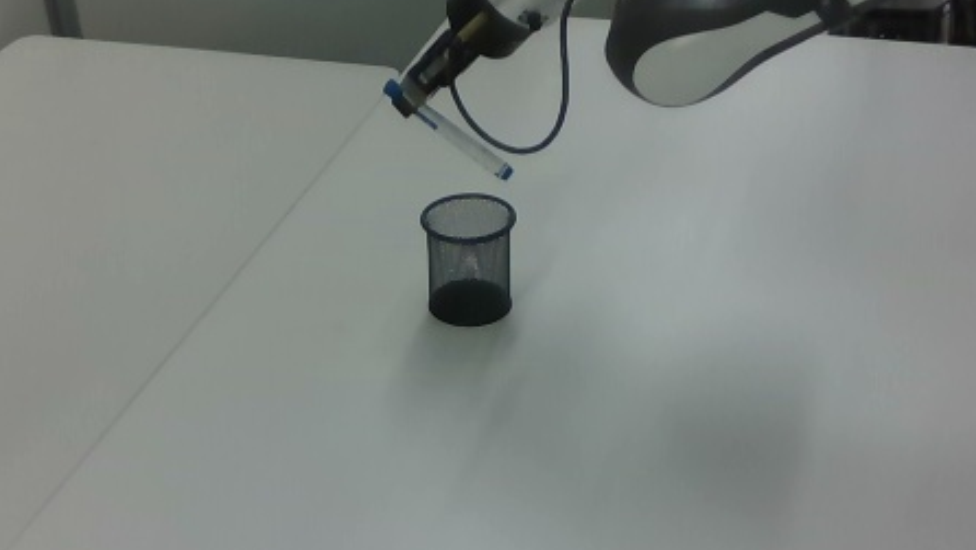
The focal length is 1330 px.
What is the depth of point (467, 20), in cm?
109.6
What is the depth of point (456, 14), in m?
1.102
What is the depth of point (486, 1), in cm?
108.0
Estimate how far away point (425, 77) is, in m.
1.125
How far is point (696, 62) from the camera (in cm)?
96.1
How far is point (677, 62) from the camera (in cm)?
96.3
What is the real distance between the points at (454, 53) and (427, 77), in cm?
3.0
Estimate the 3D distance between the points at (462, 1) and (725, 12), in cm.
23.8
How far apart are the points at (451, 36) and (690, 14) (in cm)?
23.3
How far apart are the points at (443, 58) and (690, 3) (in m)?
0.244
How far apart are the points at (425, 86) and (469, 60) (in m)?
0.049
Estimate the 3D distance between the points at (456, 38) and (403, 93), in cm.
10.5
